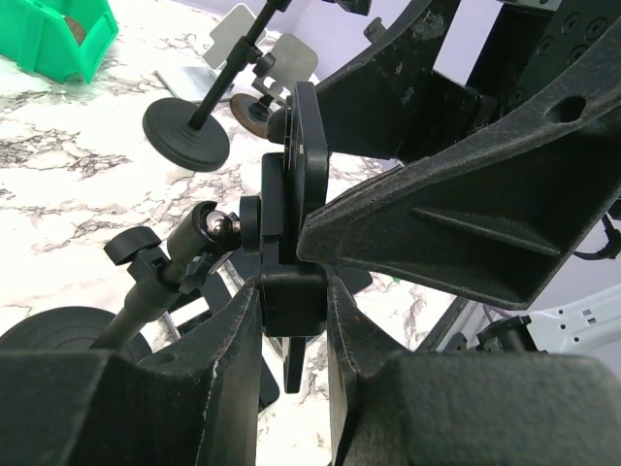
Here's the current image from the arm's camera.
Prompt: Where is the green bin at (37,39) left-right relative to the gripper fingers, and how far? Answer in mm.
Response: left: 260

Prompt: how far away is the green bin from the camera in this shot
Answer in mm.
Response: 364

